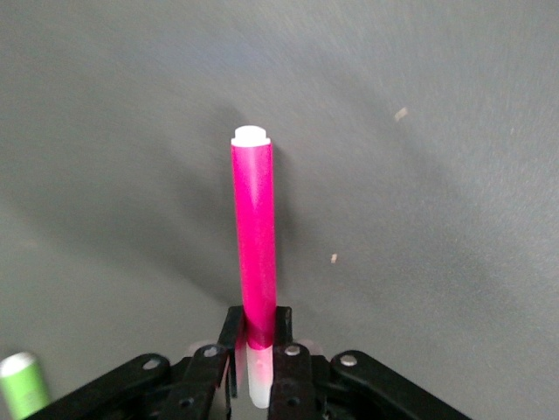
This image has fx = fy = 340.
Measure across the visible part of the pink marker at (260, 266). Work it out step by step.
Real size ≈ 1.4 cm
Edge pixels: (240, 267), (274, 266)
Size in the image = √((274 − 240)² + (267 − 266)²) = 34 px
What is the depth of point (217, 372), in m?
0.108
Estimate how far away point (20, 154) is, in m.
0.172
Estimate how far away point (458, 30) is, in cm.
12.8
